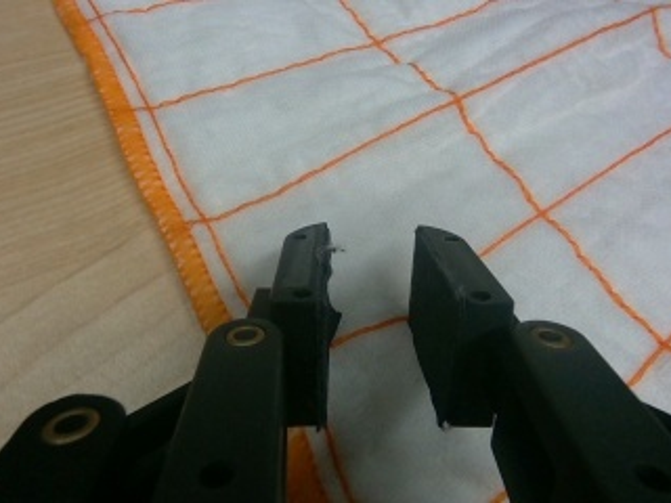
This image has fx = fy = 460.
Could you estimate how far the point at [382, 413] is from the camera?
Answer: Approximately 4.0 inches.
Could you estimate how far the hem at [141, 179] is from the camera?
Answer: Approximately 5.0 inches.
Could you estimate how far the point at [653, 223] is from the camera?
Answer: Approximately 5.3 inches.
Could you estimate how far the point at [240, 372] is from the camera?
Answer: Approximately 2.4 inches.
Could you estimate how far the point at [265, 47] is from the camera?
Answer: Approximately 6.2 inches.
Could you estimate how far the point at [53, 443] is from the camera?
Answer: Approximately 2.1 inches.
